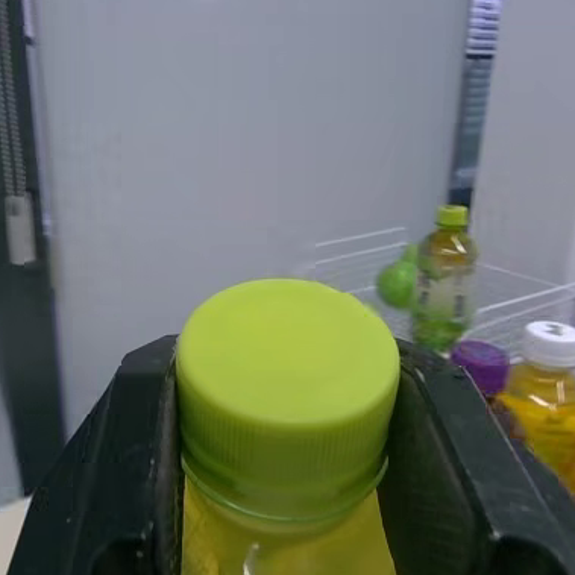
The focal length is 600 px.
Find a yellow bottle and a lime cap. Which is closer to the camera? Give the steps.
Yellow bottle: pixel (549, 399), depth ≈ 34.3 cm
Lime cap: pixel (287, 364), depth ≈ 7.9 cm
Depths: 7.9 < 34.3
Closer: lime cap
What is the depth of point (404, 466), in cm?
7.6
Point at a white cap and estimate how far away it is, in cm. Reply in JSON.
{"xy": [549, 345], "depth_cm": 33.9}
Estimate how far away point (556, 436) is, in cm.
33.7
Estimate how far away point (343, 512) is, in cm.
7.9
